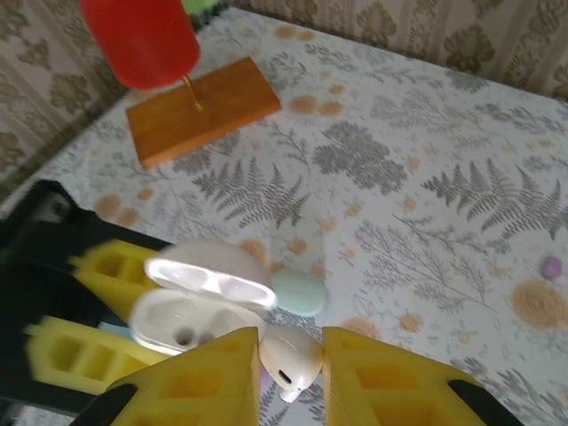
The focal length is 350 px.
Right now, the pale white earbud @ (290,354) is 13mm from the gripper tips.
